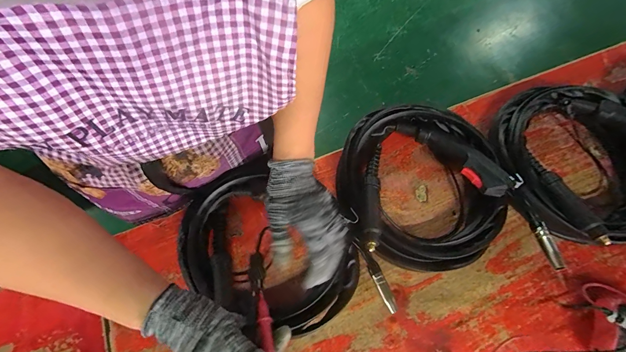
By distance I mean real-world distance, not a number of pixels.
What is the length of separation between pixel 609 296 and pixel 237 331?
52.7 centimetres

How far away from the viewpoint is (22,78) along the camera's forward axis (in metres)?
0.181

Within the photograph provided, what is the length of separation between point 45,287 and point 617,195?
2.606ft

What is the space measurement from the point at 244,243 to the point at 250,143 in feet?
0.557

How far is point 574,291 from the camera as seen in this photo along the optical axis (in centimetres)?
46.6

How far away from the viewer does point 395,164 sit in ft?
1.761

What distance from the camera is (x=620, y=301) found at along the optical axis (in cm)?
42.6

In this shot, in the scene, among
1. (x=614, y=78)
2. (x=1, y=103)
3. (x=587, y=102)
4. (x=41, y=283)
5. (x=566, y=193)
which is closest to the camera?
(x=1, y=103)

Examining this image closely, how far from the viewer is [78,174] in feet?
1.222

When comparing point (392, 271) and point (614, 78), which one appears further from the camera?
point (614, 78)

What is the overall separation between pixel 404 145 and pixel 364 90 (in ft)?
3.279

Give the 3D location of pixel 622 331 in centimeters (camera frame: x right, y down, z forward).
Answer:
(41.6, 20.8, 40.2)

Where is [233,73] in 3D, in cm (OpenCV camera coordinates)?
(-6.5, -8.4, 24.5)

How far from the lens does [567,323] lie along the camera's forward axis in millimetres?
454

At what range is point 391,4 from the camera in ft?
5.362

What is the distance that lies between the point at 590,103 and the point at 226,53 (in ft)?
1.973

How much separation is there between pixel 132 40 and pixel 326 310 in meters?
0.415

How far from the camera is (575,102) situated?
1.695 feet

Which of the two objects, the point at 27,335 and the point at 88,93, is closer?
the point at 88,93

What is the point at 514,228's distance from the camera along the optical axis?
1.638 feet

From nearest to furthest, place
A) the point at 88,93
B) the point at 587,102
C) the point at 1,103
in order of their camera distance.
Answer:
the point at 1,103
the point at 88,93
the point at 587,102

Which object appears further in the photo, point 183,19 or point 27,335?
point 27,335

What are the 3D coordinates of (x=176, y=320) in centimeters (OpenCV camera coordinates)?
(-11.9, 12.6, 26.2)
